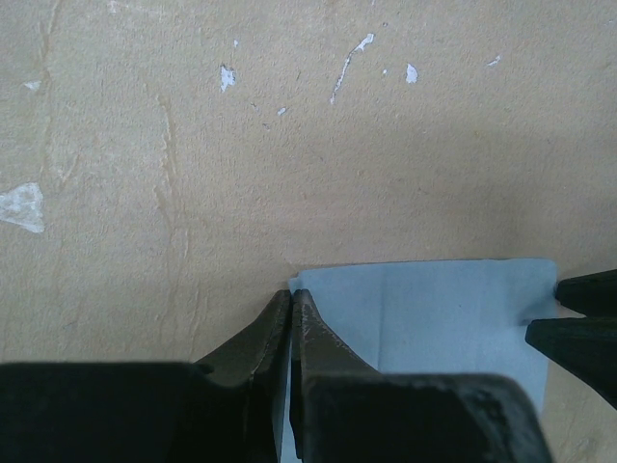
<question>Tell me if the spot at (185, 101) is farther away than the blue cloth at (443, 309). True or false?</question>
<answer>false</answer>
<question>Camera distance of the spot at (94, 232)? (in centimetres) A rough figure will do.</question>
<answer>14cm</answer>
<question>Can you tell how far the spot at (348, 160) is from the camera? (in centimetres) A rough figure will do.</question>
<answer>15cm</answer>
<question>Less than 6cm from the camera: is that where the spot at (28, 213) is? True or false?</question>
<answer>false</answer>
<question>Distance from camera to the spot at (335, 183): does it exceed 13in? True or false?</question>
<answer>false</answer>
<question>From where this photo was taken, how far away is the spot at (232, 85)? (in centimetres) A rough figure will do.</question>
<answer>14cm</answer>
